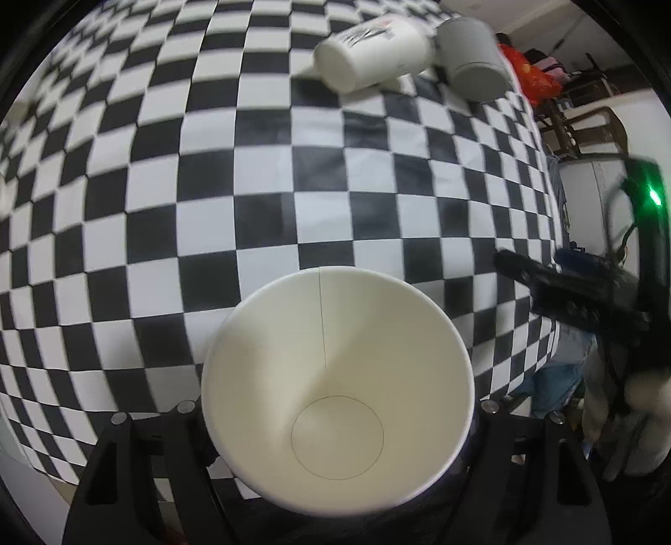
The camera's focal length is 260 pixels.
the checkered table at (293, 176) camera range ... 15.4 cm
direct distance the checkered table at (293, 176)–the spot at (287, 121) ... 4.3 cm
deeper of the spot at (241, 490) and the spot at (150, 167) ... The spot at (241, 490)
the spot at (470, 334) vs the spot at (315, 95) closest ... The spot at (315, 95)
depth at the spot at (287, 121) ... 15.0 cm
direct distance the spot at (470, 334)–the spot at (241, 490) ... 24.0 cm
